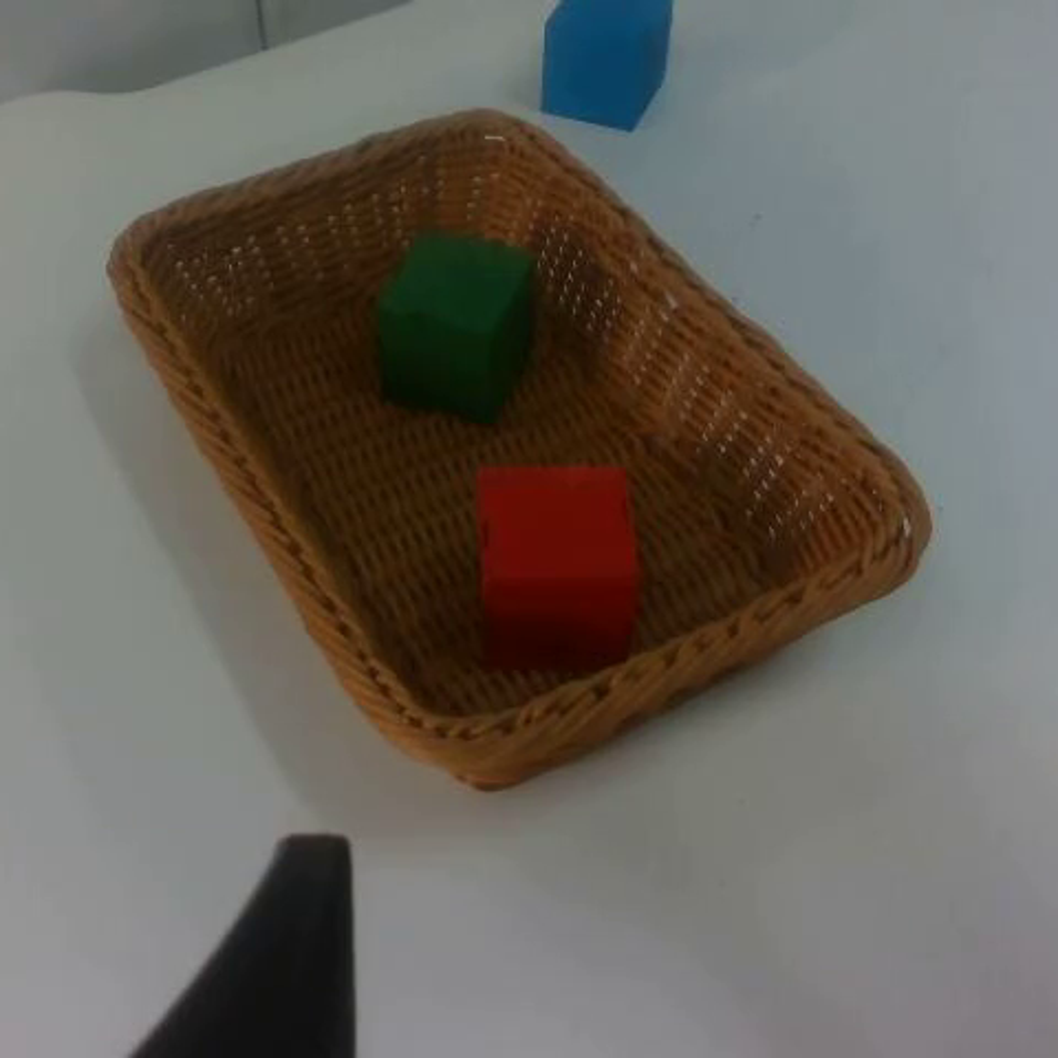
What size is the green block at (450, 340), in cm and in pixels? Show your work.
Actual span ≈ 6.7 cm
Endpoints: (437, 409), (471, 238)
Span in pixels = sqrt((471 - 437)^2 + (409 - 238)^2) = 174 px
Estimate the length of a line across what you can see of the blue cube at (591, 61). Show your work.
Actual span ≈ 6.1 cm
Endpoints: (546, 59), (665, 66)
Span in pixels = sqrt((665 - 546)^2 + (66 - 59)^2) = 119 px
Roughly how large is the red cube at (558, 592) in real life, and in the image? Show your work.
Actual span ≈ 6.7 cm
Endpoints: (558, 468), (558, 666)
Span in pixels = 666 - 468 = 198 px
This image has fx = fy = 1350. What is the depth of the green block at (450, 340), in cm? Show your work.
Depth = focal length * actual span / span in pixels = 1350 * 6.7 / 174 = 52.0 cm
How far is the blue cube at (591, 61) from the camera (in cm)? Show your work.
Depth = focal length * actual span / span in pixels = 1350 * 6.1 / 119 = 69.2 cm
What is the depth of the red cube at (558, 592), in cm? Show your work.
Depth = focal length * actual span / span in pixels = 1350 * 6.7 / 198 = 45.7 cm
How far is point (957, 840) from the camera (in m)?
0.43
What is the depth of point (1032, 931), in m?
0.41
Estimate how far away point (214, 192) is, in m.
0.56
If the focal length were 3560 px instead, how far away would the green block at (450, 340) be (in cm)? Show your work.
Depth = focal length * actual span / span in pixels = 3560 * 6.7 / 174 = 137.1 cm
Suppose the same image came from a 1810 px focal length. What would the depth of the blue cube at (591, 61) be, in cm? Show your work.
Depth = focal length * actual span / span in pixels = 1810 * 6.1 / 119 = 92.8 cm
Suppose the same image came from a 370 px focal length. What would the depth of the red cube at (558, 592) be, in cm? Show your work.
Depth = focal length * actual span / span in pixels = 370 * 6.7 / 198 = 12.5 cm
